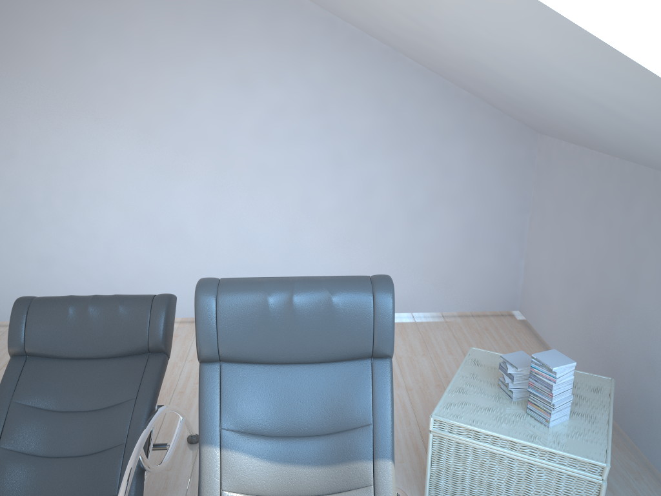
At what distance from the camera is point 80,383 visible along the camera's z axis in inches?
101

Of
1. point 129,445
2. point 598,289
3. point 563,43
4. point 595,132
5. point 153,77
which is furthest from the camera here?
point 153,77

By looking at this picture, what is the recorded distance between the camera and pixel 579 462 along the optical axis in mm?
2324

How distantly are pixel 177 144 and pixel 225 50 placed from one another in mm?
763

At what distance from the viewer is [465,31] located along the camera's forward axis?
209 centimetres

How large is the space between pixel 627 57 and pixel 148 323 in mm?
2185

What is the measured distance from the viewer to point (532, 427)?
2506 millimetres

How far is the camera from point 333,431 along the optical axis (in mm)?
2041

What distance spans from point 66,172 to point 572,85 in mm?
3574

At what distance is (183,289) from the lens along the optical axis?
15.0 ft

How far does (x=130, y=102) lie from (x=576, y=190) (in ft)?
10.3

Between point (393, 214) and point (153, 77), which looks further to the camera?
point (393, 214)

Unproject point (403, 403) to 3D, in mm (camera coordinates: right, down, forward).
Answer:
(451, 968, 3556)

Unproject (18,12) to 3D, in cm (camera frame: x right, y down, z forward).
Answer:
(-211, -159, 388)

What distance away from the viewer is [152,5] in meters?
3.91

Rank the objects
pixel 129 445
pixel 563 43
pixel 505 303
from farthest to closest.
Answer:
pixel 505 303
pixel 129 445
pixel 563 43

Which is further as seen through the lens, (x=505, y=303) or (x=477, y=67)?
(x=505, y=303)

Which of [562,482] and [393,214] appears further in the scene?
[393,214]

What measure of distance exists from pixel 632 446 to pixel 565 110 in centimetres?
190

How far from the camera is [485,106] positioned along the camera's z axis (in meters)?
4.24

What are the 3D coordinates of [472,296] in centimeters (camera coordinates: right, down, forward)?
(117, 40, 471)

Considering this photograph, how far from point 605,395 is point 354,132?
8.04 ft

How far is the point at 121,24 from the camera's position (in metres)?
3.93
